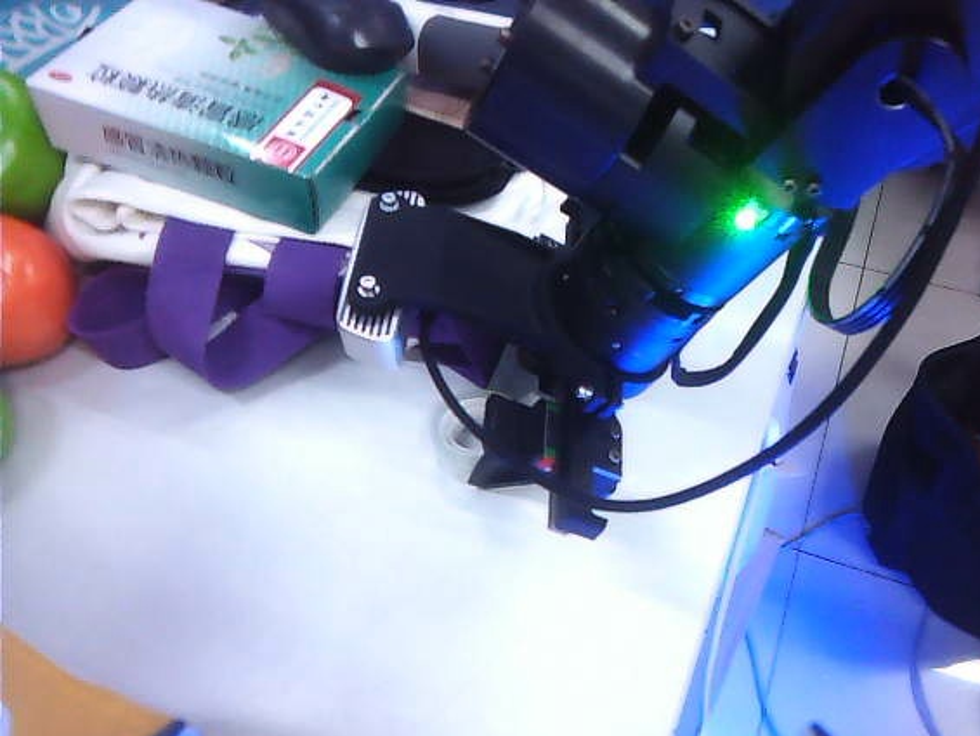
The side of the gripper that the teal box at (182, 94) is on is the left.
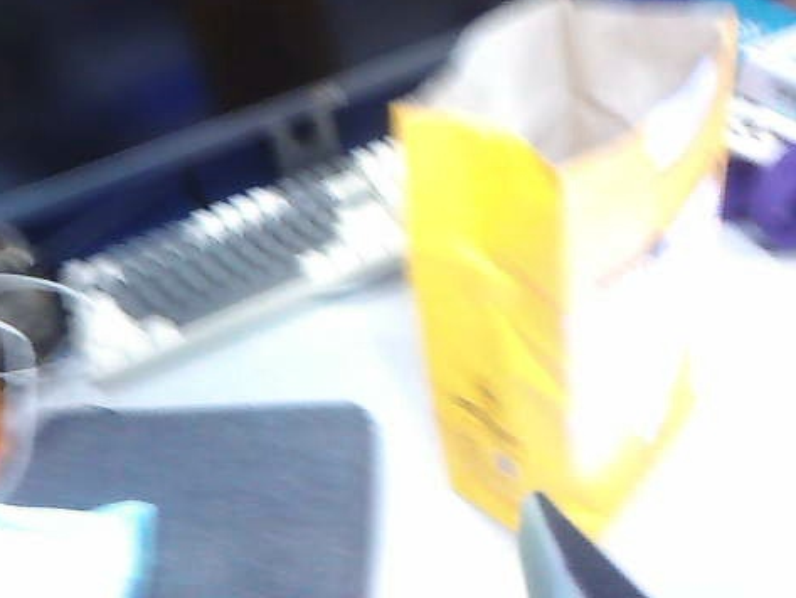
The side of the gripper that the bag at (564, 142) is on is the right.
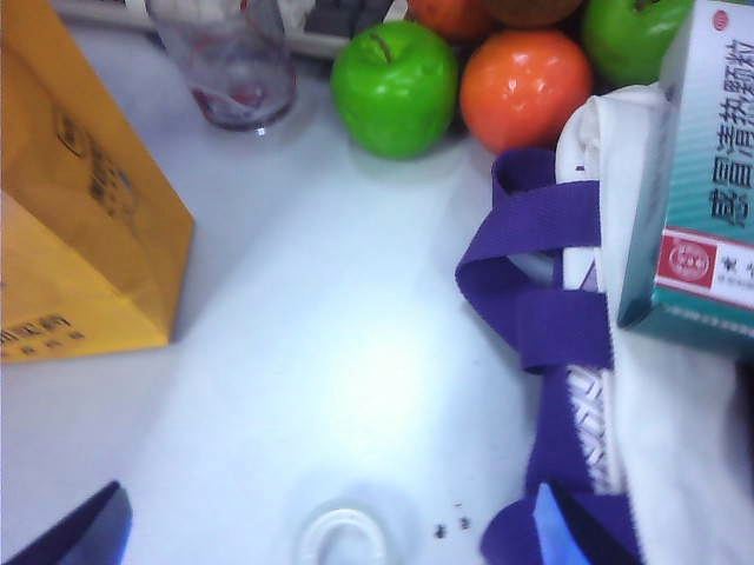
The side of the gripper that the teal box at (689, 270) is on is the right.
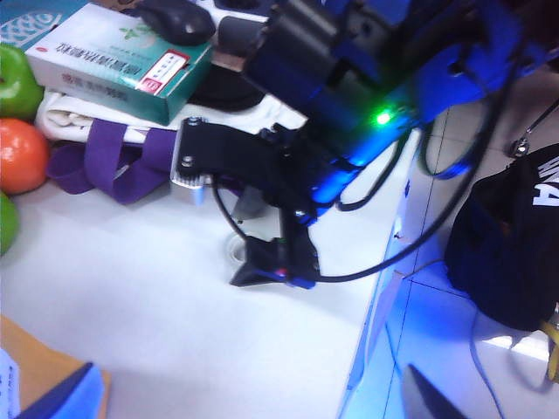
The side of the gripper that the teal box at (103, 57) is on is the left.
